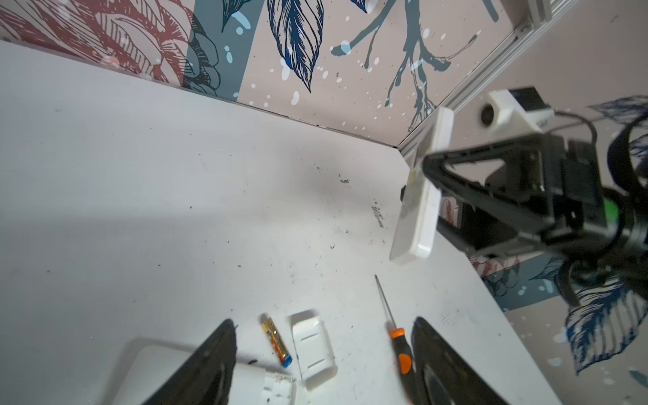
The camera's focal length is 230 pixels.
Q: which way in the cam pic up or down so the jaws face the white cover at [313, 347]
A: down
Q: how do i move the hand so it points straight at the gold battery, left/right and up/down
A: left: 0.043 metres, then down: 0.125 metres
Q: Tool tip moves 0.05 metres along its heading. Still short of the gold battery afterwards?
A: yes
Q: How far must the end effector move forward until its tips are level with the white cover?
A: roughly 0.086 metres
